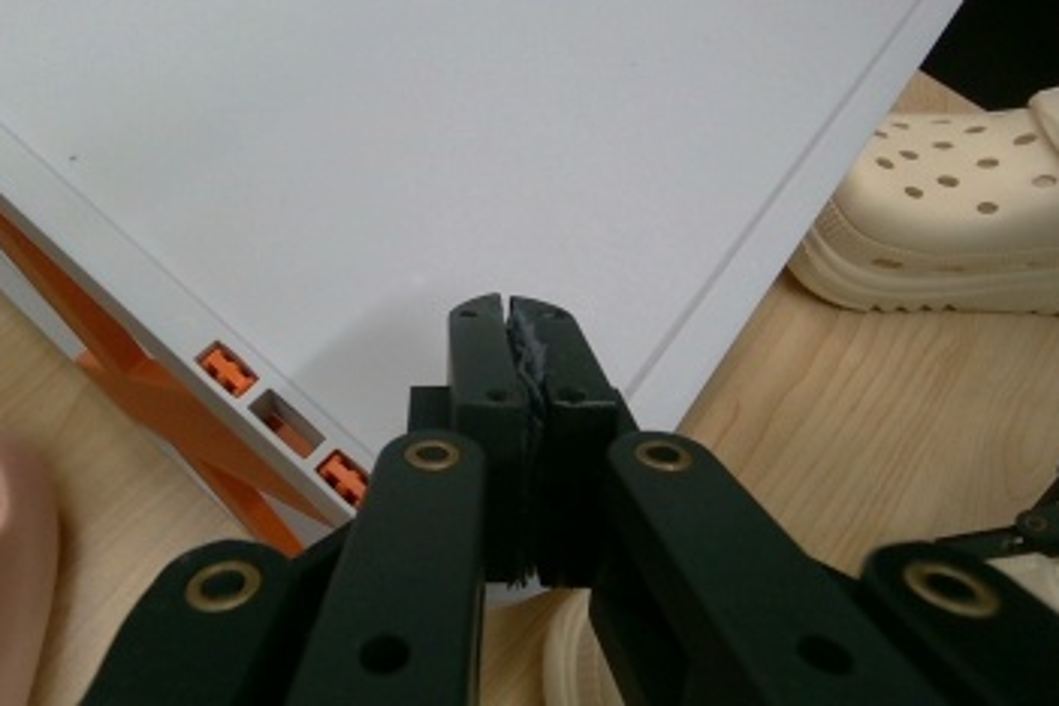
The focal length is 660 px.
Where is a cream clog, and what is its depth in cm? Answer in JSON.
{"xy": [945, 230], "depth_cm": 31.0}
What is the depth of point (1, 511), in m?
0.21
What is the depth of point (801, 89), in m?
0.16
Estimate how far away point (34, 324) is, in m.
0.28
